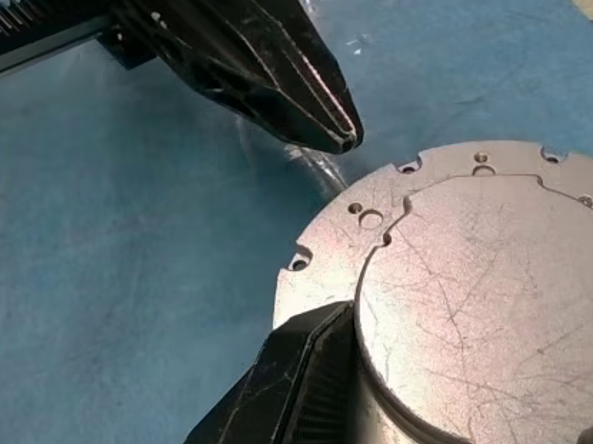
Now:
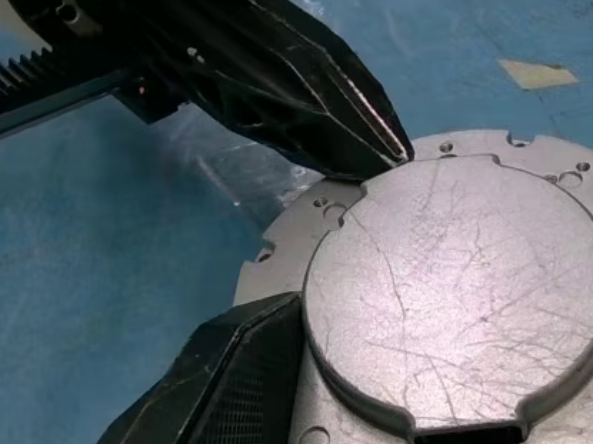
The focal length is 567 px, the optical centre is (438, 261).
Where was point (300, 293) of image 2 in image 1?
moved
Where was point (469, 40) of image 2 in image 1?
out of view
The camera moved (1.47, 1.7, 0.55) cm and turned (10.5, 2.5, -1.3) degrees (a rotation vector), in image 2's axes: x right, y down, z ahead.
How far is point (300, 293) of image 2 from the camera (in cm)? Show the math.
Same point in image 1: it moved, so can't triangulate
Depth by eye ≈ 10.0 cm
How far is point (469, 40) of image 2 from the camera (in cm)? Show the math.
Same point in image 1: out of view, so can't triangulate
Depth by eye ≈ 23.2 cm
